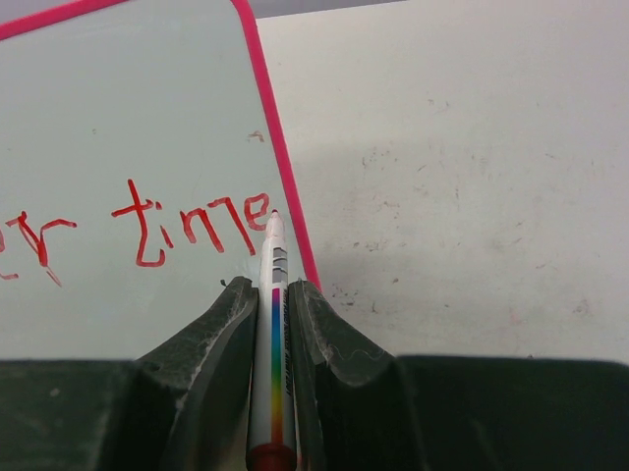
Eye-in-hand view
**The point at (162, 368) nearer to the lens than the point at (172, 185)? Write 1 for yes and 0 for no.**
1

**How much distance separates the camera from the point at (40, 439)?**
Approx. 2.7 centimetres.

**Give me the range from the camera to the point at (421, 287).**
Approx. 33.7 centimetres.

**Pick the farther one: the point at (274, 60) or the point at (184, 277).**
The point at (274, 60).

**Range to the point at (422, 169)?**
Approx. 38.8 centimetres.

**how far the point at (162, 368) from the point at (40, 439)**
Approx. 4.3 centimetres.

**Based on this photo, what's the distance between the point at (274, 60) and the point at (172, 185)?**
Approx. 33.6 centimetres.

